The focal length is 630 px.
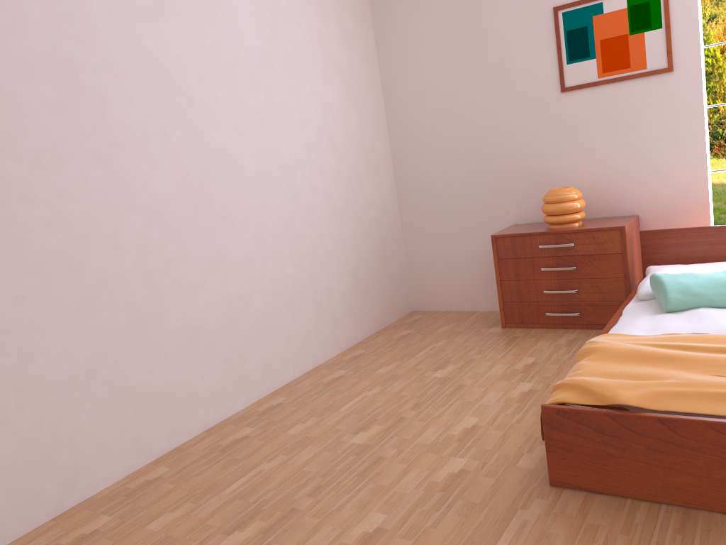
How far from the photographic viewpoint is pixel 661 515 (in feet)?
6.32

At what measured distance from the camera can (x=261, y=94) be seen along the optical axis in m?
3.59

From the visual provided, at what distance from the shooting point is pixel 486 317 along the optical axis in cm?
444

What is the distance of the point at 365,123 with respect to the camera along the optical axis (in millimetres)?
4475

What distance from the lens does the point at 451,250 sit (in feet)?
15.3

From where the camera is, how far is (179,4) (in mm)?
3110

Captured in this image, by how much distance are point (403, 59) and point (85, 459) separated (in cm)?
333

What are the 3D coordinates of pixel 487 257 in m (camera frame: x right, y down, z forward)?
(0.89, -0.10, 4.52)

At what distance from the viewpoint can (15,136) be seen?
2.42 meters

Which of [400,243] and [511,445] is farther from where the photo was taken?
[400,243]

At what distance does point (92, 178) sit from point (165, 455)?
130 cm

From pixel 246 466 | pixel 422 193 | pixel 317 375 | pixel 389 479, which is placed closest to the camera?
pixel 389 479

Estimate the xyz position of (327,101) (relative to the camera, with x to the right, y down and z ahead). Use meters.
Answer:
(-0.23, -1.11, 4.11)

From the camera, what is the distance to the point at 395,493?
229 cm

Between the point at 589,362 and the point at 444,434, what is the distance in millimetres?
696

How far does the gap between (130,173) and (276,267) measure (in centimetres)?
105

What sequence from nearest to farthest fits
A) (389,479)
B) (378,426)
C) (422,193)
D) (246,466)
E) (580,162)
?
(389,479)
(246,466)
(378,426)
(580,162)
(422,193)

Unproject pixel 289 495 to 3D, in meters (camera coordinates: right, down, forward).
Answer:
(-0.28, 0.85, 2.39)

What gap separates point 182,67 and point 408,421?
6.68 ft

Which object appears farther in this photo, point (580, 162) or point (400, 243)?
point (400, 243)

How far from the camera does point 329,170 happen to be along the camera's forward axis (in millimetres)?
4097

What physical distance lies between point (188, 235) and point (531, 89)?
2.41m

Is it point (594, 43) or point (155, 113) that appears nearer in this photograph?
point (155, 113)
